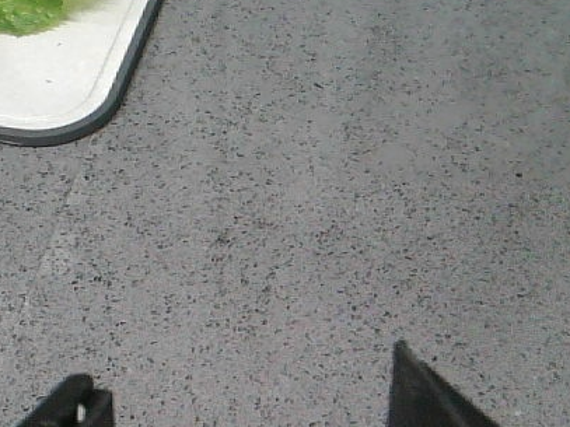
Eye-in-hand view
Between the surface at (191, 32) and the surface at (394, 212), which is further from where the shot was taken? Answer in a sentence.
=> The surface at (191, 32) is the more distant one.
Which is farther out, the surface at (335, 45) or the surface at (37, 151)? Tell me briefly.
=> Probably the surface at (335, 45).
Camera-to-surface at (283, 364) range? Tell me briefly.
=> Around 299 mm.
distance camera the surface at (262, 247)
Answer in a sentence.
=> That's 340 mm.
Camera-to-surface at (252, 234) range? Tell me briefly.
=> Estimated at 344 mm.
